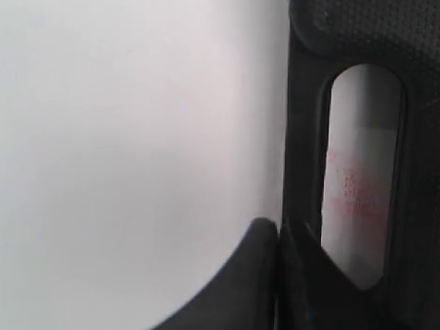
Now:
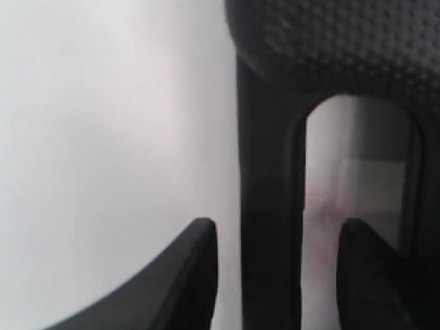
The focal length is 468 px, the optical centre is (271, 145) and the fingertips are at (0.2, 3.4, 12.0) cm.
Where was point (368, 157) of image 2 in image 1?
[372, 126]
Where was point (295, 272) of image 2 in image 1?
[320, 201]
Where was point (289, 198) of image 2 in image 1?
[318, 140]
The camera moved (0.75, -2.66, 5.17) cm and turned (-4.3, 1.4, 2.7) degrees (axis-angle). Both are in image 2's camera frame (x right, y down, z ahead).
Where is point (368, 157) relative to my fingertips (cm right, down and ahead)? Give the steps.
In image 1: (372, 126)
Lens distortion: small
Without the rotation = (372, 126) rotated by (4.3, -1.4, -2.7) degrees = (359, 86)
Parallax in y = 86 - 157 = -71 px
Pixels from centre = 86 - 145 = -59 px
Depth = (focal length × move down - pixels from centre × move ahead) / parallax = (468 × (-2.66) - (-59) × 5.17) / (-71) = (-1244.88 - (-305.03)) / (-71) = -939.85 / (-71) = 13.2 cm
Right of the camera = (x - centre x) × depth / focal length = (368 - 271) × 13.2 / 468 = 2.7 cm
Down from the camera = (y - centre y) × depth / focal length = (157 - 145) × 13.2 / 468 = 0.3 cm
Offset = (right, down, depth) - fingertips = (2.7, 0.3, 13.2) - (0.2, 3.4, 12.0) = (2.5, -3.1, 1.2) cm
Is that point where the fingertips would close? no
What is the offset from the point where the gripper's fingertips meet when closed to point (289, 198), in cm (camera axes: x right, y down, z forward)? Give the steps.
In image 1: (318, 140)
Lens distortion: small
Without the rotation = (318, 140) rotated by (4.3, -1.4, -2.7) degrees = (306, 103)
Parallax in y = 103 - 198 = -95 px
Pixels from centre = 103 - 145 = -42 px
Depth = (focal length × move down - pixels from centre × move ahead) / parallax = (468 × (-2.66) - (-42) × 5.17) / (-95) = (-1244.88 - (-217.14)) / (-95) = -1027.74 / (-95) = 10.8 cm
Right of the camera = (x - centre x) × depth / focal length = (289 - 271) × 10.8 / 468 = 0.4 cm
Down from the camera = (y - centre y) × depth / focal length = (198 - 145) × 10.8 / 468 = 1.2 cm
Offset = (right, down, depth) - fingertips = (0.4, 1.2, 10.8) - (0.2, 3.4, 12.0) = (0.2, -2.2, -1.2) cm
Is that point where the fingertips would close? no
